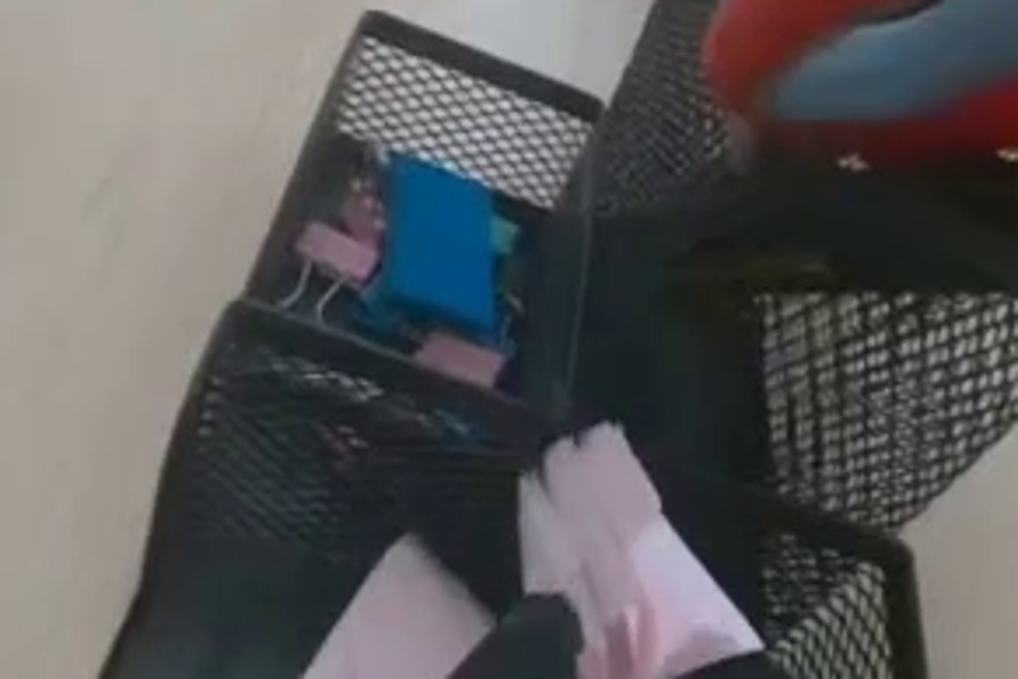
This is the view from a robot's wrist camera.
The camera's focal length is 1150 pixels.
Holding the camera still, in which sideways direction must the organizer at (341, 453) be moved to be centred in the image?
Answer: right
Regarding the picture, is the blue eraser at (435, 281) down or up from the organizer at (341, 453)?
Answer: up
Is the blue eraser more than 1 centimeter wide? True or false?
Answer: true
